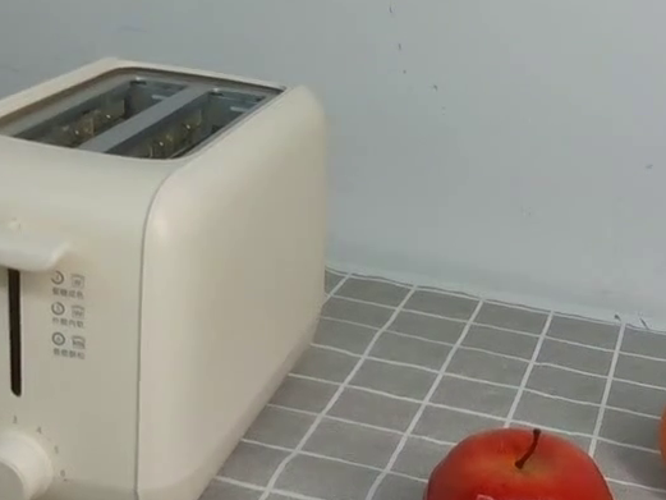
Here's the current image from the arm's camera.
Of the pair the spot at 155,403 and the spot at 664,0, the one farther out is the spot at 664,0.
Of the pair the spot at 375,426 and the spot at 501,269, the one farther out is the spot at 501,269.
Of the pair the spot at 572,54 and the spot at 105,157, the one farther out is the spot at 572,54.
